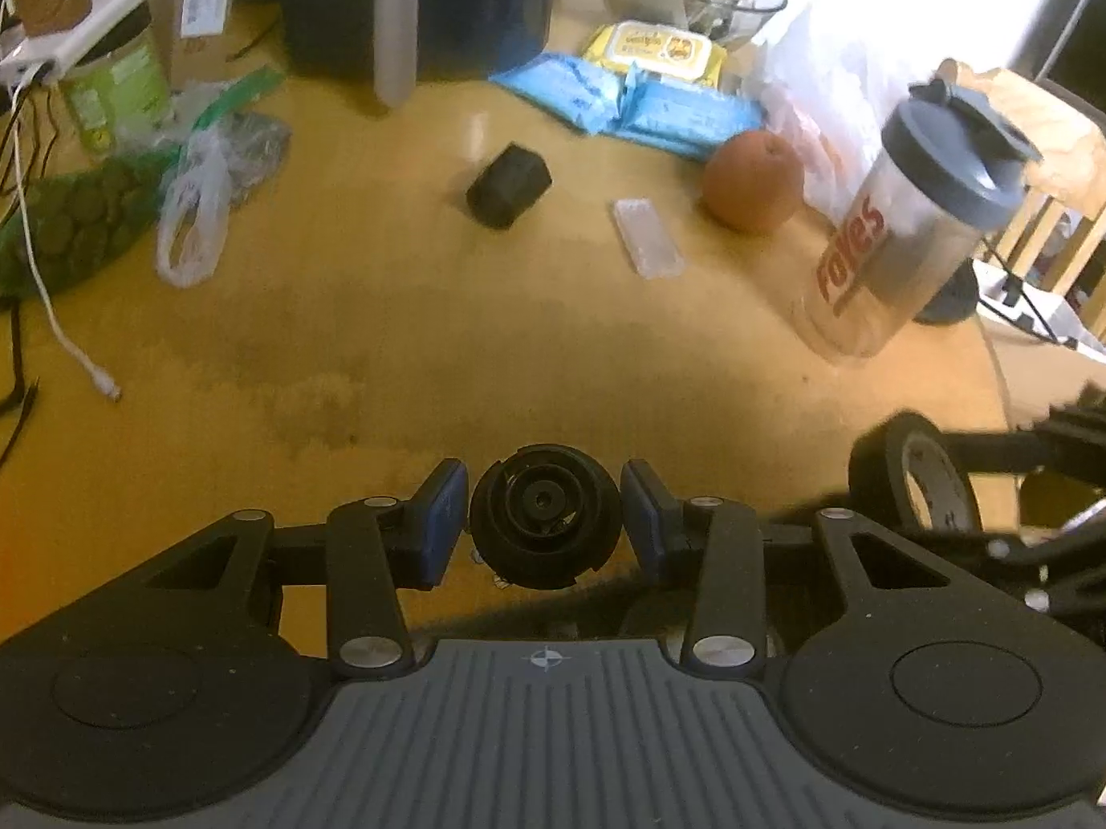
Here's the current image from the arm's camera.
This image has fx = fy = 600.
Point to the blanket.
No blanket in view, so I can't say.
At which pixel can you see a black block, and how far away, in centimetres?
column 509, row 187, 37.3 centimeters
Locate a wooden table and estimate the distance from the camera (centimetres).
column 469, row 317, 35.6 centimeters
